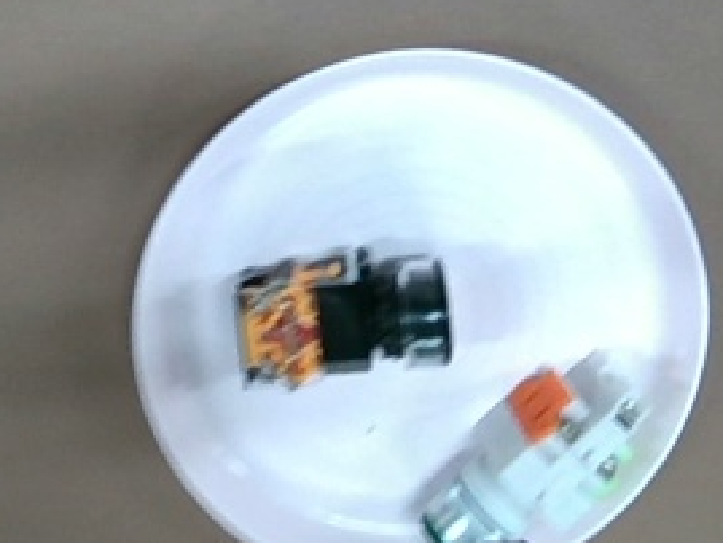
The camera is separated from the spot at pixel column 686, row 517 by 39.3 cm.
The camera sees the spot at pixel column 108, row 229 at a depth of 34.5 cm.
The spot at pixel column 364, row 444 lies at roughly 37.2 cm from the camera.
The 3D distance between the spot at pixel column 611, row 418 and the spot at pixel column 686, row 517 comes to 7.6 cm.
